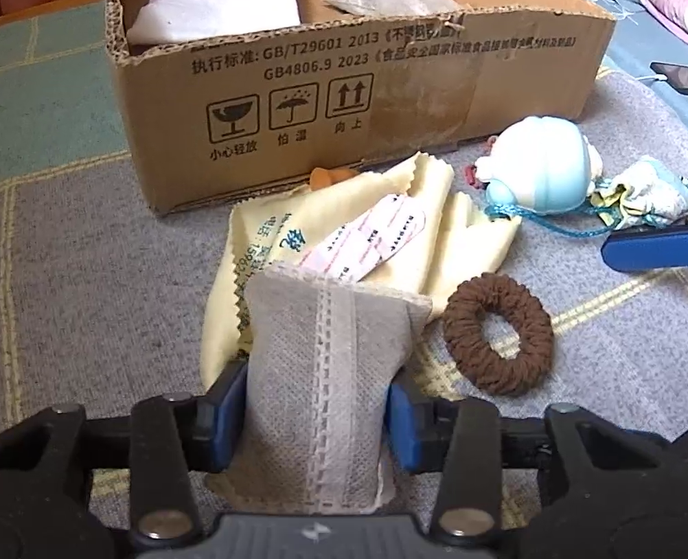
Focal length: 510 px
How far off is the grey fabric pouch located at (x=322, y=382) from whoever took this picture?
13.7 centimetres
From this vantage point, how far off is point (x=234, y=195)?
21.9 centimetres
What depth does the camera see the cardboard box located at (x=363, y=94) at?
20.4 centimetres
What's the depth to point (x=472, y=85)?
22.6 centimetres
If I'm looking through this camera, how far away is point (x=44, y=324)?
17.4 centimetres
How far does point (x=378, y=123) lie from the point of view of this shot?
22.2 centimetres
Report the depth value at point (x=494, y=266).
20.9 centimetres
